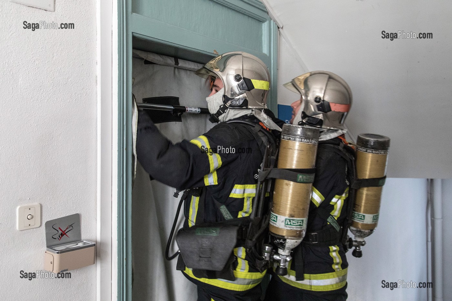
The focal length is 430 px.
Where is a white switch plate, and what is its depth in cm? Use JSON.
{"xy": [25, 215], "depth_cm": 142.7}
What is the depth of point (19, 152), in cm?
142.0
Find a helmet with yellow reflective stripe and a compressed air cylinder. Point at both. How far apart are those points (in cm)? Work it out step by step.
Helmet with yellow reflective stripe: pixel (240, 79), depth ≈ 184.3 cm
Compressed air cylinder: pixel (290, 190), depth ≈ 172.3 cm
Gap in the image plane ≈ 50.5 cm
Depth gap = 184.3 - 172.3 = 12.0 cm
Distance = sqrt(gap in the image plane^2 + depth gap^2) = sqrt(50.5^2 + 12.0^2) = 51.9 cm
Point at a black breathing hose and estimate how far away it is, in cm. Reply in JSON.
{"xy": [172, 233], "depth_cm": 199.8}
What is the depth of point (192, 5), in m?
1.970
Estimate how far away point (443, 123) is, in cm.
241.6
